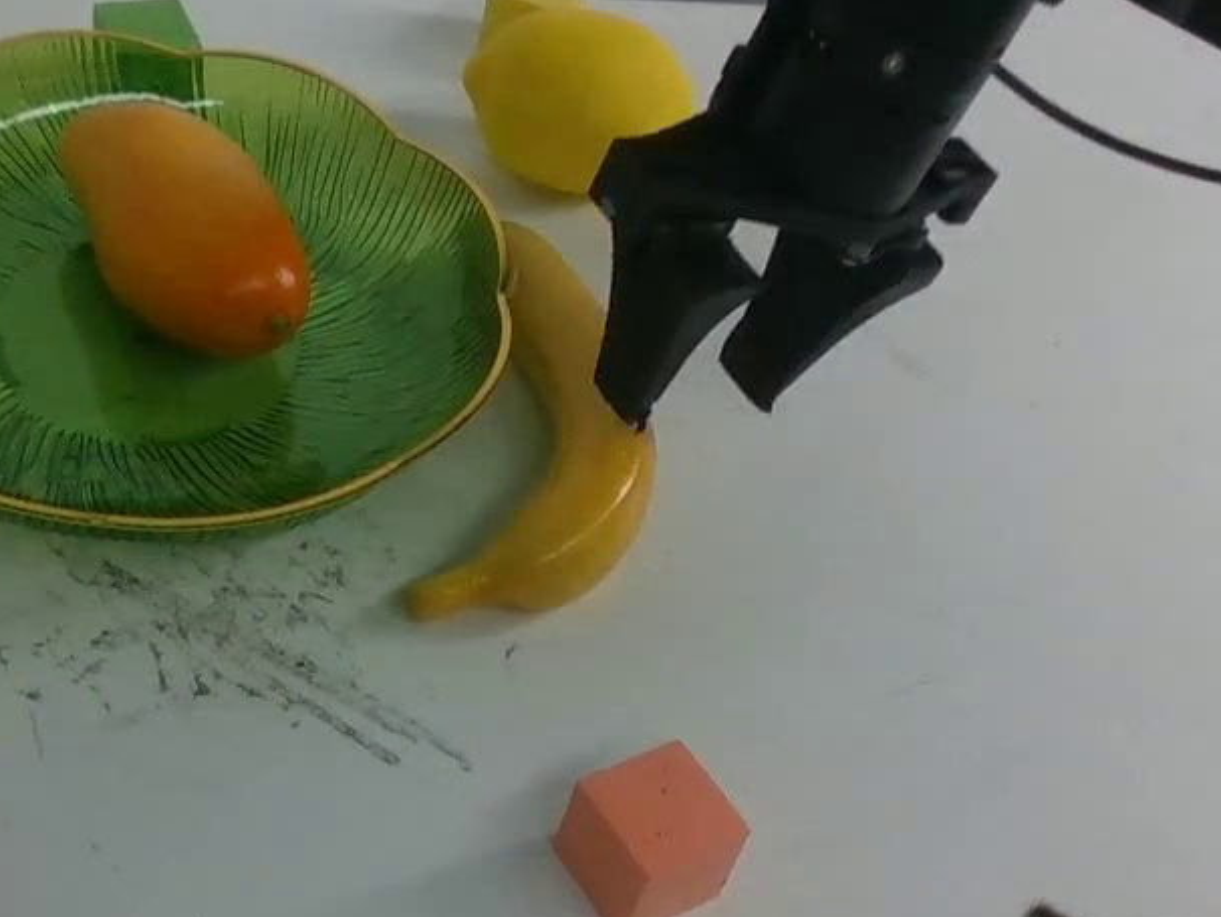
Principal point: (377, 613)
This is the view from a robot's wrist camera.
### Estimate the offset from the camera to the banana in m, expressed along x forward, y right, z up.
(0.566, 0.058, 0.025)

